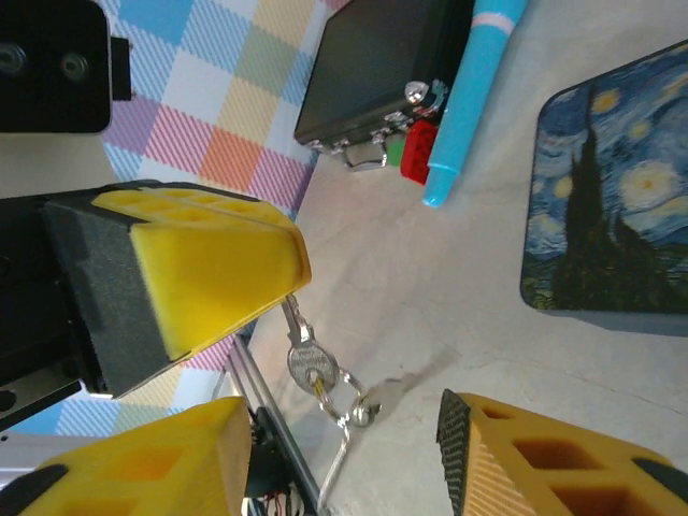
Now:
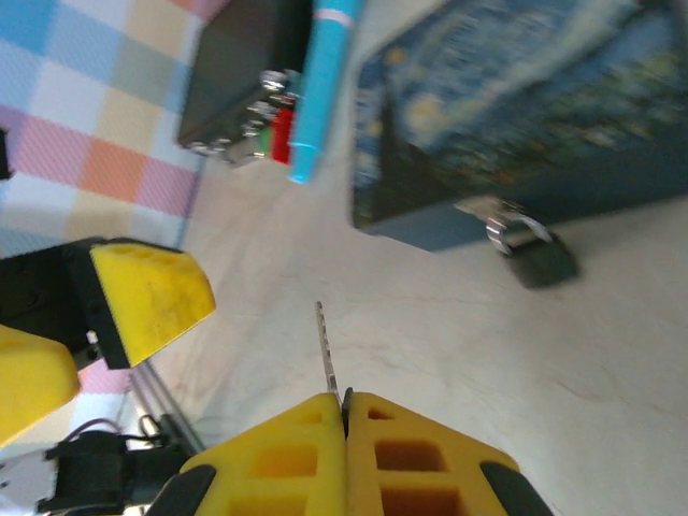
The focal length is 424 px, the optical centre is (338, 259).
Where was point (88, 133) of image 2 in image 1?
[211, 123]
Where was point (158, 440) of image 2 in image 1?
[254, 434]
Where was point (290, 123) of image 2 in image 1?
[429, 139]
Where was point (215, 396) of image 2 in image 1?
[316, 406]
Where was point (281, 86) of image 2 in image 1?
[423, 99]
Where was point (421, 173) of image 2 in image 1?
[638, 266]
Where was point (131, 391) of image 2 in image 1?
[228, 372]
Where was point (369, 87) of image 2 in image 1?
[561, 134]
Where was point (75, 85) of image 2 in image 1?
[204, 75]
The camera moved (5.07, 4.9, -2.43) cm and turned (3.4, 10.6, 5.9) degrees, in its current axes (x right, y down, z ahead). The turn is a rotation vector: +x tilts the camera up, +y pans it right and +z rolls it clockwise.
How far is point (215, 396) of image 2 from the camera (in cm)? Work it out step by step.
Match in image 1: (316, 406)
Lens distortion: small
Without the rotation = (316, 406) rotated by (-3.4, -10.6, -5.9) degrees = (252, 445)
Shift in y = 445 - 396 = 49 px
Pixels from centre = 445 - 259 = 186 px
Depth = (focal length * move down - pixels from centre * move ahead) / shift = (424 * 4.9 - 186 * (-2.43)) / 49 = (2077.6 - (-451.98)) / 49 = 2529.58 / 49 = 51.6 cm
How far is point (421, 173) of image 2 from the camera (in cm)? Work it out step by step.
Match in image 1: (638, 266)
Lens distortion: small
Without the rotation = (638, 266) rotated by (-3.4, -10.6, -5.9) degrees = (534, 265)
Shift in x = 534 - 421 = 113 px
Pixels from centre = 534 - 338 = 196 px
Depth = (focal length * move right - pixels from centre * move ahead) / shift = (424 * 5.07 - 196 * (-2.43)) / 113 = (2149.68 - (-476.28)) / 113 = 2625.96 / 113 = 23.2 cm
